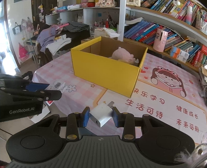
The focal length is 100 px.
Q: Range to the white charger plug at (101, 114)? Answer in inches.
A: Approximately 4.9 inches.
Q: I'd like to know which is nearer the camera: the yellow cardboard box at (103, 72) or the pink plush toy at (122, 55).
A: The yellow cardboard box is closest.
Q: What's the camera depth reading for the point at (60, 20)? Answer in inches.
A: Maybe 36.7 inches.
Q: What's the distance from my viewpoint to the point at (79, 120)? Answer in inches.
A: Roughly 3.8 inches.
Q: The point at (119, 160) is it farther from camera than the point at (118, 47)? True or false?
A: false
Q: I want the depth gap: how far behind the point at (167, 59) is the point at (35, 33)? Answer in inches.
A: Depth difference is 39.4 inches.
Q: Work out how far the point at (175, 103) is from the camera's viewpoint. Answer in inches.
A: The camera is 11.5 inches from the point at (175, 103).
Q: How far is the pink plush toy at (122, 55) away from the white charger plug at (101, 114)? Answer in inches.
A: Straight line: 11.8 inches.
